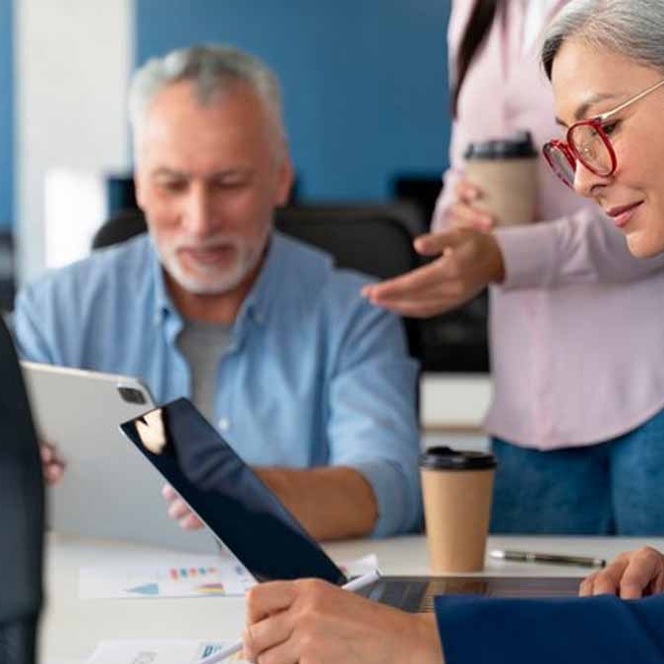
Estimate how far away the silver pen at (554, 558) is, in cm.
275.7
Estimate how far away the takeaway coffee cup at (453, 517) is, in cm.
270.4
